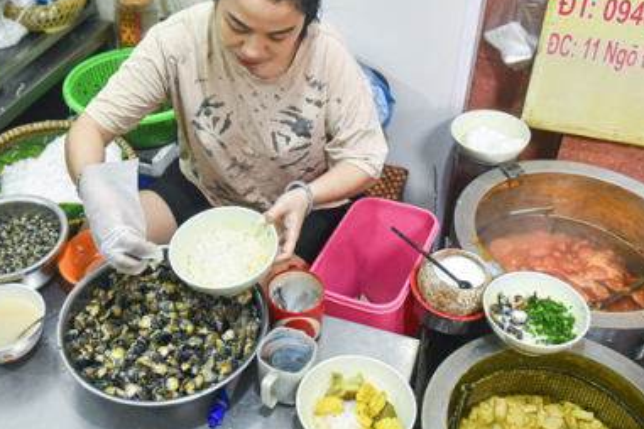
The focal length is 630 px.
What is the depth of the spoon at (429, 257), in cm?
203.5
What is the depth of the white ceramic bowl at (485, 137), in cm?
283.8
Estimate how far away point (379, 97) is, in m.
2.805
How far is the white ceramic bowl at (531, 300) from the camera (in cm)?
205.1
